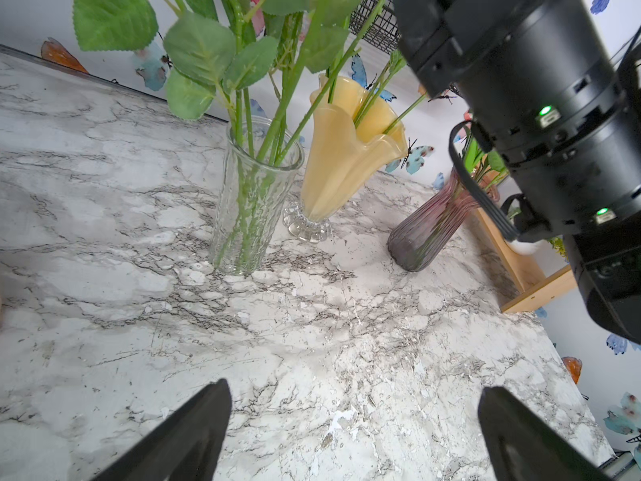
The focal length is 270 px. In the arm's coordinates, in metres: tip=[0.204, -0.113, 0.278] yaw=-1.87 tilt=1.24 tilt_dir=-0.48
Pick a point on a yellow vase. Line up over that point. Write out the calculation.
Yellow vase: at (348, 151)
Spot straight below the gripper: (229, 465)
Gap right in the image ≈ 0.027 m
Gap up in the image ≈ 0.269 m
Image right, in the arm's axes = (cos(yaw), sin(yaw)) = (cos(-1.87), sin(-1.87)) = (-0.295, -0.956)
Image up, in the arm's axes = (-sin(yaw), cos(yaw)) = (0.956, -0.295)
Move = gap right · image right + gap up · image up = 0.027 · (-0.295, -0.956) + 0.269 · (0.956, -0.295) = (0.249, -0.105) m
Goal = tip + move = (0.204, -0.113) + (0.249, -0.105) = (0.453, -0.218) m
Length of the move = √(0.249² + (-0.105)²) = 0.270 m
Lined up to begin with (within 0.02 m)? 0.270 ≥ 0.02, so no
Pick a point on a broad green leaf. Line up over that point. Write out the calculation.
Broad green leaf: at (113, 24)
Spot straight below the gripper: (229, 465)
Gap right in the image ≈ -0.160 m
Gap up in the image ≈ 0.178 m
Image right, in the arm's axes = (cos(yaw), sin(yaw)) = (cos(-1.87), sin(-1.87)) = (-0.295, -0.956)
Image up, in the arm's axes = (-sin(yaw), cos(yaw)) = (0.956, -0.295)
Move = gap right · image right + gap up · image up = -0.160 · (-0.295, -0.956) + 0.178 · (0.956, -0.295) = (0.217, 0.100) m
Goal = tip + move = (0.204, -0.113) + (0.217, 0.100) = (0.421, -0.013) m
Length of the move = √(0.217² + 0.100²) = 0.239 m
Lined up to begin with (within 0.02 m)? 0.239 ≥ 0.02, so no
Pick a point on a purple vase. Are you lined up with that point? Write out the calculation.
Purple vase: at (420, 236)
Spot straight below the gripper: (229, 465)
Gap right in the image ≈ 0.229 m
Gap up in the image ≈ 0.313 m
Image right, in the arm's axes = (cos(yaw), sin(yaw)) = (cos(-1.87), sin(-1.87)) = (-0.295, -0.956)
Image up, in the arm's axes = (-sin(yaw), cos(yaw)) = (0.956, -0.295)
Move = gap right · image right + gap up · image up = 0.229 · (-0.295, -0.956) + 0.313 · (0.956, -0.295) = (0.232, -0.311) m
Goal = tip + move = (0.204, -0.113) + (0.232, -0.311) = (0.436, -0.424) m
Length of the move = √(0.232² + (-0.311)²) = 0.388 m
Lined up (within 0.02 m)? 0.388 ≥ 0.02, so no
